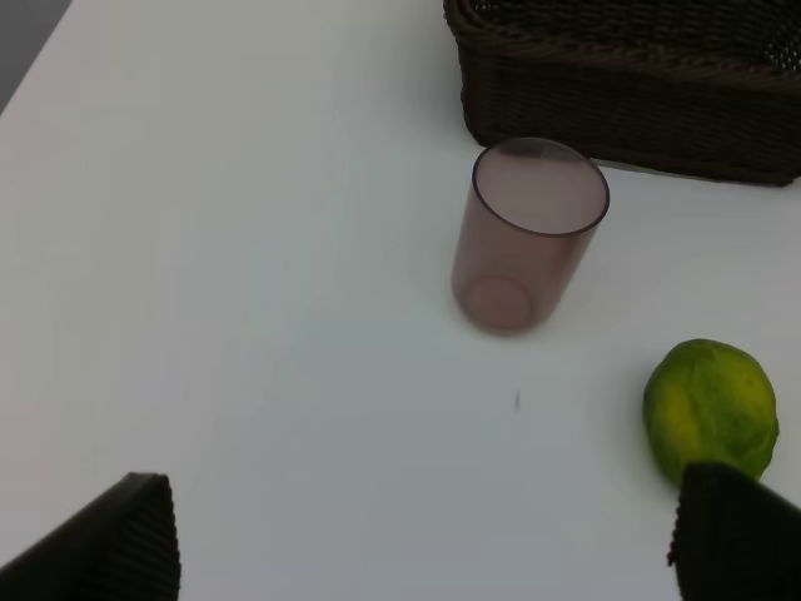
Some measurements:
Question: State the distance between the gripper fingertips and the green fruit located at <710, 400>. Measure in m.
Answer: ~0.277 metres

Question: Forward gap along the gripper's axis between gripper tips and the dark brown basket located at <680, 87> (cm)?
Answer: ~37.0 centimetres

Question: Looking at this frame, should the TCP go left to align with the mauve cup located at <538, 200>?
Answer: No

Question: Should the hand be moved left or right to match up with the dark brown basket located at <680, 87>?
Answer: Right

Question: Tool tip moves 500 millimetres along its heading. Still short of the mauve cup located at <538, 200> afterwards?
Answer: No

